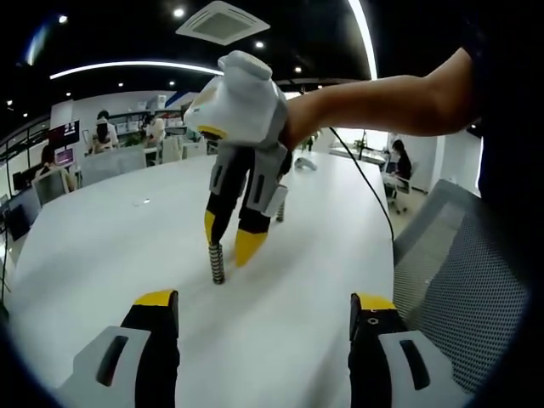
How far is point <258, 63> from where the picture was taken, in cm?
10.3 cm

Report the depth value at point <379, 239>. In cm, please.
31.0 cm

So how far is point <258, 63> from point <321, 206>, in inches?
15.3 in

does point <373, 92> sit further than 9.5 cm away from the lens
Yes

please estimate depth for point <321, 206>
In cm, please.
45.0 cm

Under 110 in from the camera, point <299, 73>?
No

